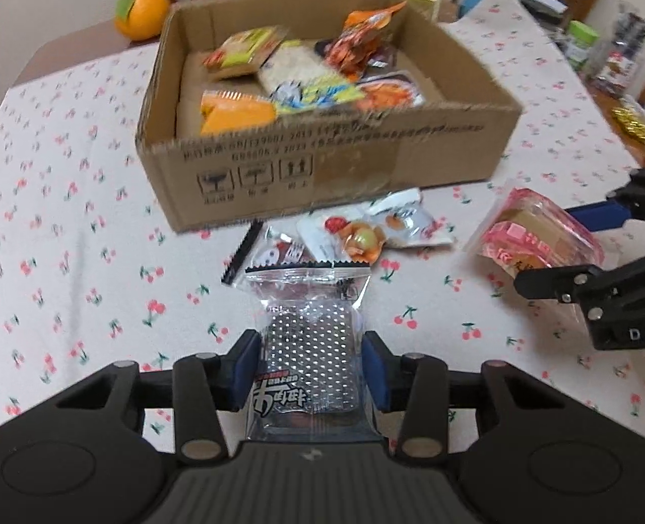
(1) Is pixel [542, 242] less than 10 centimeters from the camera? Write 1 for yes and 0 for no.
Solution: 0
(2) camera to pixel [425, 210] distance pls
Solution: 24.7 centimeters
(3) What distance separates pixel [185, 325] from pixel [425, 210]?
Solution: 17.2 centimeters
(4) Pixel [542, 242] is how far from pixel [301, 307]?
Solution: 14.1 centimeters
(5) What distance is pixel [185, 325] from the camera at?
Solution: 21.3 centimeters
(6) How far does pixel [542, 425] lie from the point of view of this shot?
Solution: 6.2 centimeters
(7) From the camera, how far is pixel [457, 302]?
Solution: 22.9 centimeters
